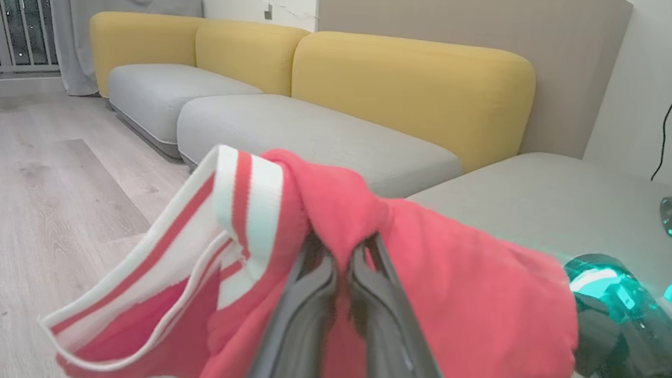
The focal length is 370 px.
<question>Find the depth of the spot at (x=138, y=190). [metres]</question>
<answer>1.54</answer>
<question>I'd like the distance from the camera to the spot at (x=495, y=123). [metres]</question>
<answer>1.23</answer>
<question>the spot at (x=620, y=121) further from lens than the spot at (x=245, y=0)
Answer yes or no.</question>
<answer>no</answer>
<question>Which of the spot at (x=565, y=237) and the spot at (x=324, y=82) is the camera farther from?</question>
<answer>spot at (x=324, y=82)</answer>
<question>How far back from the lens is the spot at (x=301, y=59)? [metres]</question>
<answer>1.86</answer>
